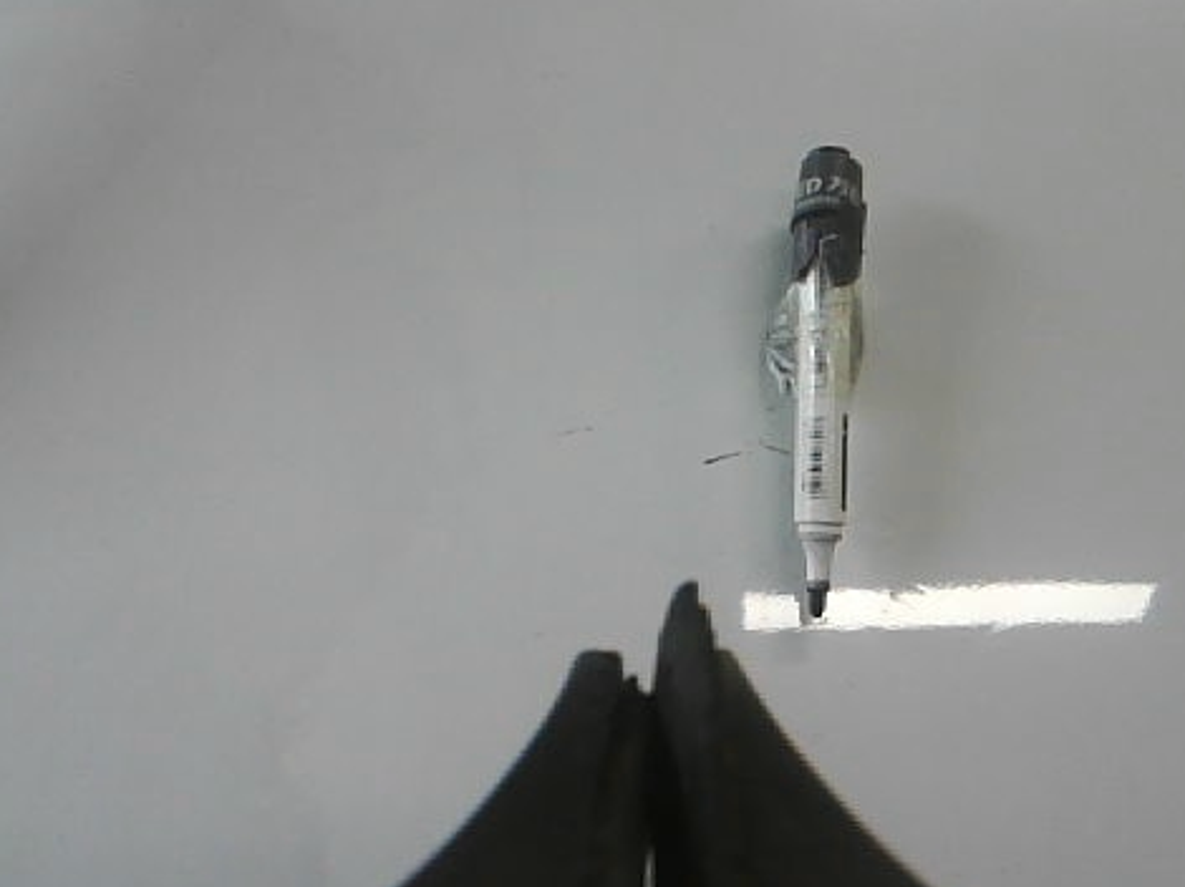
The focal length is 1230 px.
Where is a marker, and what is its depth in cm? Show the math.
Location: (823, 374)
Opposite edges: (808, 623), (818, 147)
Size in the image = √((818 - 808)² + (623 - 147)²) = 476 px
Real size ≈ 14.0 cm
Depth = focal length × real size / size in the image = 1230 × 14.0 / 476 = 36.2 cm
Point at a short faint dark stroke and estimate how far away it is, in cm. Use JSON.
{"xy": [724, 457], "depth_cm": 37.4}
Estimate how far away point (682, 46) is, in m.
0.40
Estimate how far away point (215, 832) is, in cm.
35.4
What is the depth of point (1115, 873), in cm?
34.9
